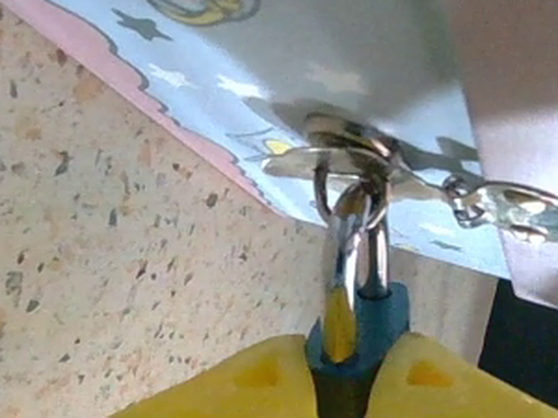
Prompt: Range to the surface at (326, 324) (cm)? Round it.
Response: 9cm.

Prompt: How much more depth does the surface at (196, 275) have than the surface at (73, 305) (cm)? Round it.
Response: 3cm.

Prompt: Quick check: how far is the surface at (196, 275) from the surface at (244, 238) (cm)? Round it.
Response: 2cm.

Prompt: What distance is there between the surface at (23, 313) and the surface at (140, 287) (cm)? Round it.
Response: 3cm.

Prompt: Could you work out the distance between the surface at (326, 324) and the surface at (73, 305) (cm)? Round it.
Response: 5cm.

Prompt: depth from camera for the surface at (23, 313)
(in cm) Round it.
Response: 11cm.

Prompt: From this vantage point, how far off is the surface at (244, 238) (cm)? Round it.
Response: 17cm.

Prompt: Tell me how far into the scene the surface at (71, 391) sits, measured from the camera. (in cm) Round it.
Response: 13cm.

